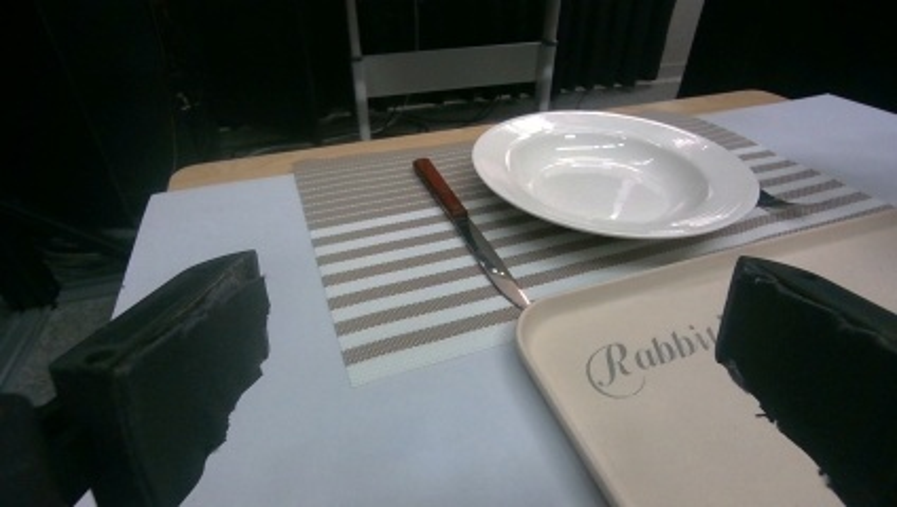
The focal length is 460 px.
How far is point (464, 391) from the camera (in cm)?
23.0
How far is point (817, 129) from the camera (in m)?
0.507
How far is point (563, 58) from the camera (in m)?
2.365
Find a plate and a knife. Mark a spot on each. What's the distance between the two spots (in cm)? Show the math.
Plate: pixel (616, 172), depth ≈ 40.5 cm
Knife: pixel (472, 231), depth ≈ 33.6 cm
Offset in the image plane ≈ 14.2 cm
Depth offset = 40.5 − 33.6 = 6.9 cm
Total distance = √(offset in the image plane² + depth offset²) = √(14.2² + 6.9²) = 15.8 cm
